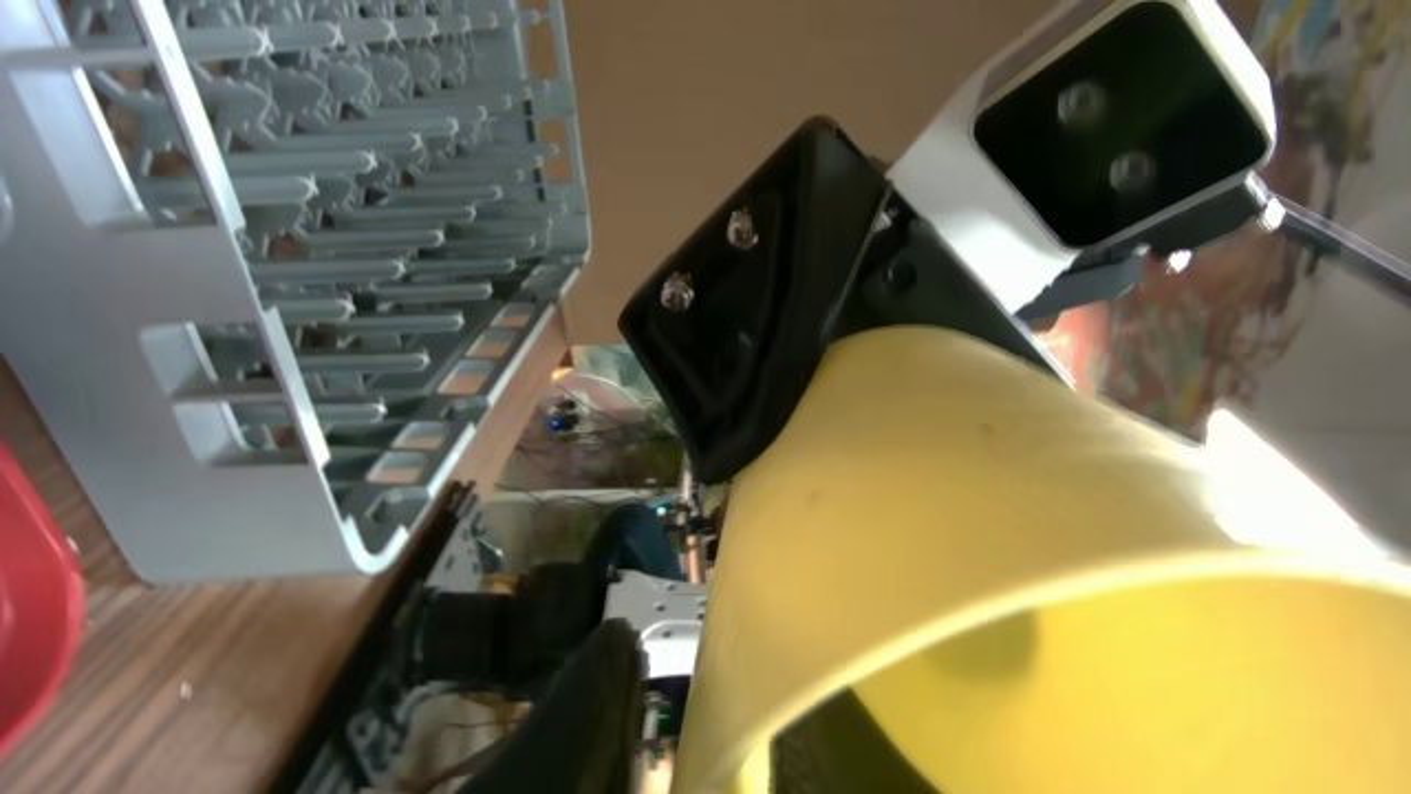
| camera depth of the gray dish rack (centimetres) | 26 |
